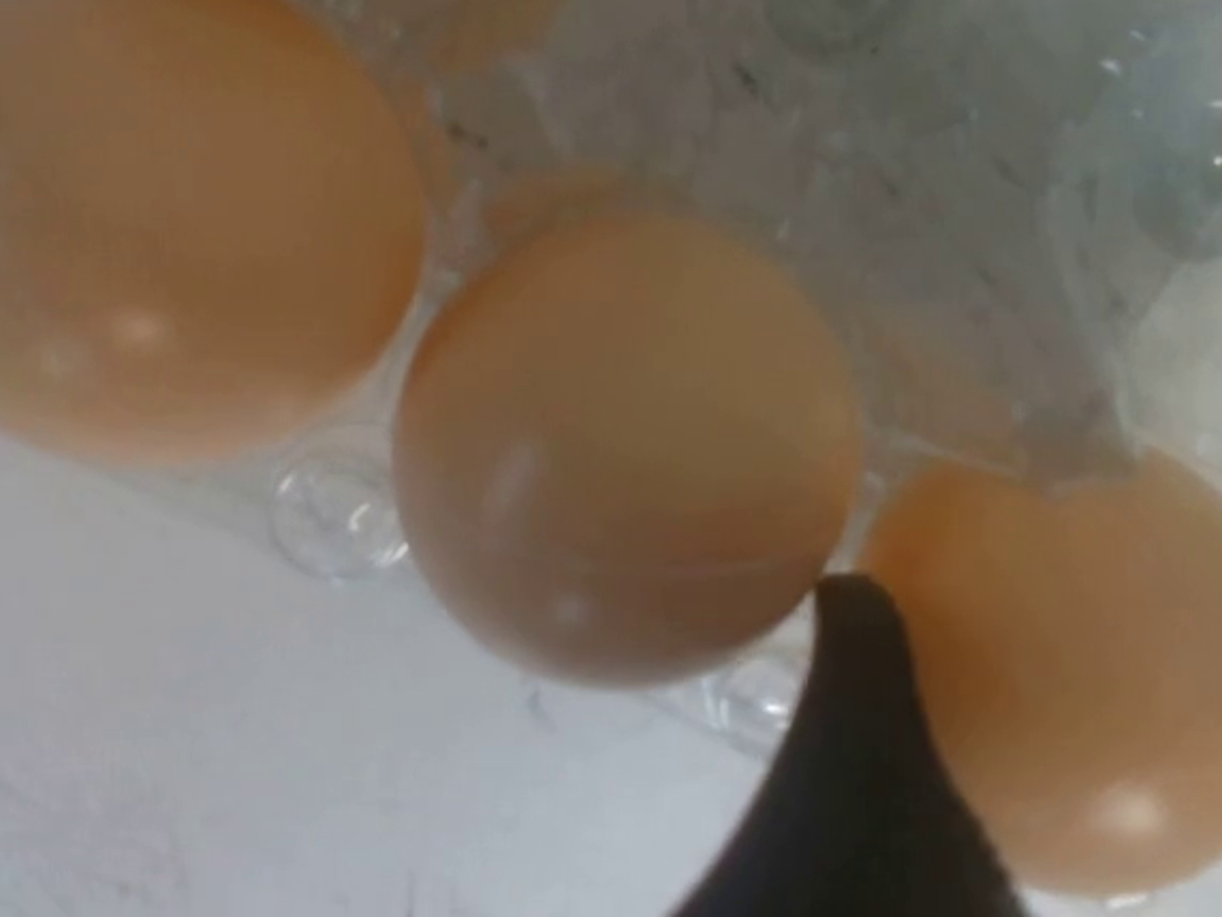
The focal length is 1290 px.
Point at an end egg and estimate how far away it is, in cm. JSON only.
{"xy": [1099, 672], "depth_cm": 11.8}
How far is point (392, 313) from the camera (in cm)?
12.3
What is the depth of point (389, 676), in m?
0.172
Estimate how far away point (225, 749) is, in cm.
17.5
